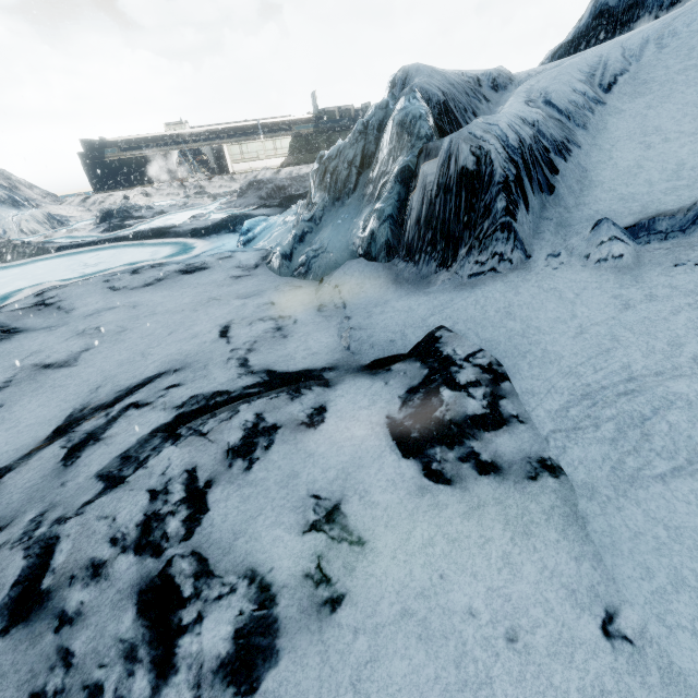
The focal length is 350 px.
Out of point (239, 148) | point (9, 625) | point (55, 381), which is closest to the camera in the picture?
point (9, 625)

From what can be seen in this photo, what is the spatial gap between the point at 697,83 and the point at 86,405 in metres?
13.5

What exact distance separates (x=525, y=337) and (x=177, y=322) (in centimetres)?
772

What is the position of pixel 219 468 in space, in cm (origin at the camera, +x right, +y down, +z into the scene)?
(-146, 135, 396)

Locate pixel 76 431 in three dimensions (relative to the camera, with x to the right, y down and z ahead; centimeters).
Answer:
(-409, 124, 525)

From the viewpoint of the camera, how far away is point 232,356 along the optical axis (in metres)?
6.61

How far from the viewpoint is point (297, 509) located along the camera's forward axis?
3557 mm

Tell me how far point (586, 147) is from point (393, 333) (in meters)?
5.85

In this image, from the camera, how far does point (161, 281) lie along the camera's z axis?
11.5m

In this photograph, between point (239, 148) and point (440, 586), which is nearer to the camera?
point (440, 586)

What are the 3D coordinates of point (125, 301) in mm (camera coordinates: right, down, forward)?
(-6665, -1418, 10430)

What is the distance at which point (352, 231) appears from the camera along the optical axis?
9680 millimetres

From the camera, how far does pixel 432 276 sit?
746 cm

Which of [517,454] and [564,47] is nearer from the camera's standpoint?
[517,454]

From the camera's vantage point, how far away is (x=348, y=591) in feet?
9.76

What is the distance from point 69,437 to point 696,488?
24.5 ft

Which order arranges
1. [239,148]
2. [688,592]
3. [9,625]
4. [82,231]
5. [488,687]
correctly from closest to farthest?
[488,687], [688,592], [9,625], [82,231], [239,148]

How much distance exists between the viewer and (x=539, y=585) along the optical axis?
2.88 metres

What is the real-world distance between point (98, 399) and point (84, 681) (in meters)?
4.53

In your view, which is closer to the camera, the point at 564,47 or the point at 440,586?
the point at 440,586

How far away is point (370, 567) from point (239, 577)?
1.15 m

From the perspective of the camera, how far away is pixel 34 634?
2936 millimetres

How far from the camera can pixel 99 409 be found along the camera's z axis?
5719 mm
